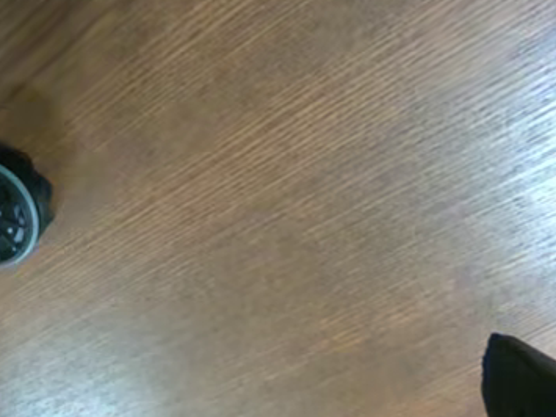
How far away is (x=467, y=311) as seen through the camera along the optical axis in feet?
0.806

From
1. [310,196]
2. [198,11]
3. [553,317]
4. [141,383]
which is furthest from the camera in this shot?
[141,383]

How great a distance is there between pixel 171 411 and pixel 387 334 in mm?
121

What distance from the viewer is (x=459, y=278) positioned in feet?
0.785

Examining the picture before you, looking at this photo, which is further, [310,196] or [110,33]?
[310,196]

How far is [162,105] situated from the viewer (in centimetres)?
21.0

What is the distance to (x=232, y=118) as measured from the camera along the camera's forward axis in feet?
0.694

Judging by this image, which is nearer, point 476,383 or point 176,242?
point 176,242

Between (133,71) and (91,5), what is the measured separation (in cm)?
3.1

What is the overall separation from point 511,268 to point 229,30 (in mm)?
158

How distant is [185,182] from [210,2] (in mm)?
77

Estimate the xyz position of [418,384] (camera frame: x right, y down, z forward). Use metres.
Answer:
(0.067, 0.085, 0.263)

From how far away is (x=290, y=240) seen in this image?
0.765 feet

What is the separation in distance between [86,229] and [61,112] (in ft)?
0.186

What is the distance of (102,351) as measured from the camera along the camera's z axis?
0.260 meters

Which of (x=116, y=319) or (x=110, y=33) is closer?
(x=110, y=33)

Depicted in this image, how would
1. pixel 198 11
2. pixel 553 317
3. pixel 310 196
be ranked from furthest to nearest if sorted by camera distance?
1. pixel 553 317
2. pixel 310 196
3. pixel 198 11

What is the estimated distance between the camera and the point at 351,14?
196 millimetres

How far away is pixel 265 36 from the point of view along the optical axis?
0.199 metres

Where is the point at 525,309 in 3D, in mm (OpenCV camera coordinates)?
(109, 44, 245)

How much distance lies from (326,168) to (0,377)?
0.212 meters

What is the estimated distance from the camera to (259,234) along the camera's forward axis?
232 millimetres

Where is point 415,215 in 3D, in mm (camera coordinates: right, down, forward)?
(58, 3, 228)
